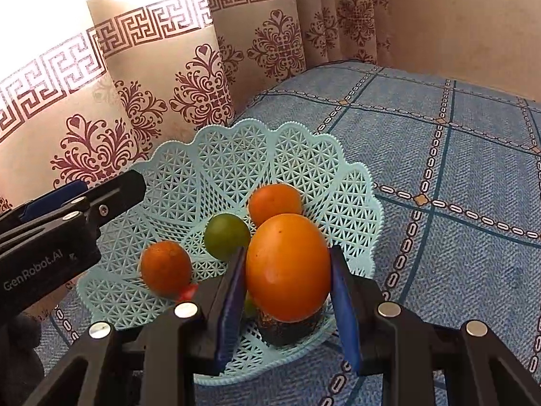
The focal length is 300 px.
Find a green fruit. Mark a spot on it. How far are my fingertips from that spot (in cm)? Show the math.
Where the fingertips would meet: at (290, 260), depth ≈ 12.9 cm
Green fruit: at (225, 233), depth ≈ 20.2 cm
Ahead = object depth − fingertip depth = 20.2 − 12.9 = 7.3 cm
Right of the fingertips ≈ -4.5 cm
Down from the fingertips ≈ 0.2 cm
Total distance = √(ahead² + right² + down²) = √(7.3² + (-4.5)² + 0.2²) = 8.6 cm
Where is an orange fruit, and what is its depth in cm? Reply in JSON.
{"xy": [289, 257], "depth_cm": 10.3}
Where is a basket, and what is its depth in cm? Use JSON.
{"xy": [206, 177], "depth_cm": 26.7}
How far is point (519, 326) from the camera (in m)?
0.137
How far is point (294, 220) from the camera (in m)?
0.115
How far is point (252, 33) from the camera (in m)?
0.472
